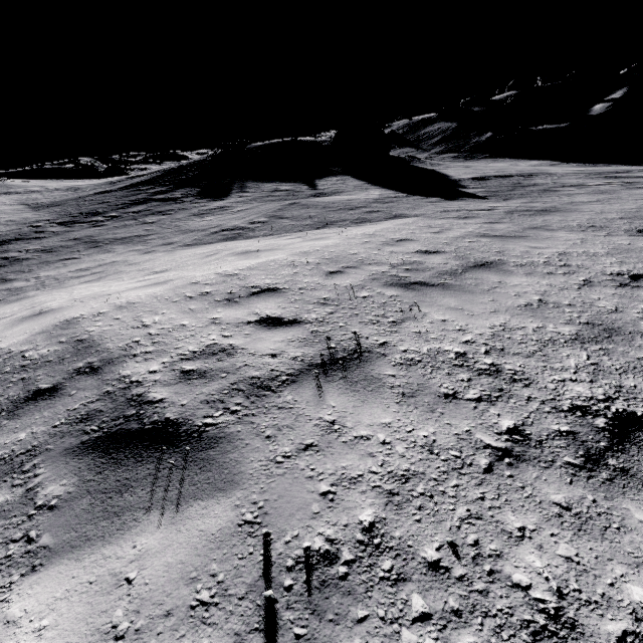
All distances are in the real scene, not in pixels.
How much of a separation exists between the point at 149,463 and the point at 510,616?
213cm

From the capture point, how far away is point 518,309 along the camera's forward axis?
4234mm

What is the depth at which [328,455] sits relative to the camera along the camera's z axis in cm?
212

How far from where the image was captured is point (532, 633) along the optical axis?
134 cm

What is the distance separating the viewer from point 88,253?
40.5 ft

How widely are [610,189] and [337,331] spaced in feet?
51.7

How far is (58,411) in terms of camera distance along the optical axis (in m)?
2.68

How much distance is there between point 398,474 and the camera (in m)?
2.00

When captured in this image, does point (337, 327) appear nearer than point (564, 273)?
Yes

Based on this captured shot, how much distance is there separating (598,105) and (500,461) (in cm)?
7586

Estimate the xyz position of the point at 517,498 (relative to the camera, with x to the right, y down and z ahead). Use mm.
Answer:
(1137, 1026, 1860)

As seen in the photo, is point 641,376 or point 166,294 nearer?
point 641,376

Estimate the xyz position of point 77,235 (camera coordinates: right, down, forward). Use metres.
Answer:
(-11.56, -4.08, 15.26)

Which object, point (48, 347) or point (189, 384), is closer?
point (189, 384)

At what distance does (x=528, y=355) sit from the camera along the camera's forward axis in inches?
128

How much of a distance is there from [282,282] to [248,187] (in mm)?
17830

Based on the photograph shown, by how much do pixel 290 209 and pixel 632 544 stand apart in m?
13.5

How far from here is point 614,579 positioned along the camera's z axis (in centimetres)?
151

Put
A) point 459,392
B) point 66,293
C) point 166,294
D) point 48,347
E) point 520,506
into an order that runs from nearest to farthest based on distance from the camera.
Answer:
point 520,506 < point 459,392 < point 48,347 < point 166,294 < point 66,293

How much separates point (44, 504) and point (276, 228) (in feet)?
34.2

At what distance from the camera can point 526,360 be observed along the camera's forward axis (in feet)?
10.4

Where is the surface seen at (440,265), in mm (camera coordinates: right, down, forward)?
(2176, -1019, 5875)

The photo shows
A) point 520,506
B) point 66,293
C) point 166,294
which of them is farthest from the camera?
point 66,293
